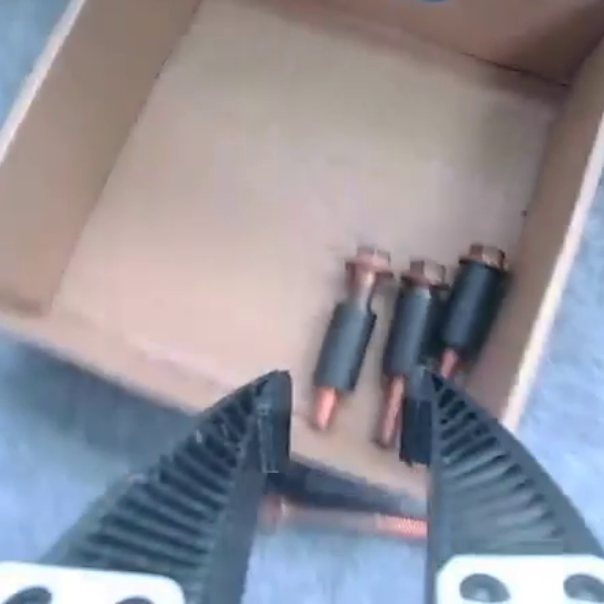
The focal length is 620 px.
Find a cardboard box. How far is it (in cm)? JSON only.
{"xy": [234, 115], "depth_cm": 26.9}
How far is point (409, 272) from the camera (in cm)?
24.1
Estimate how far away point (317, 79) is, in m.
0.27
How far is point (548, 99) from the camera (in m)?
0.27
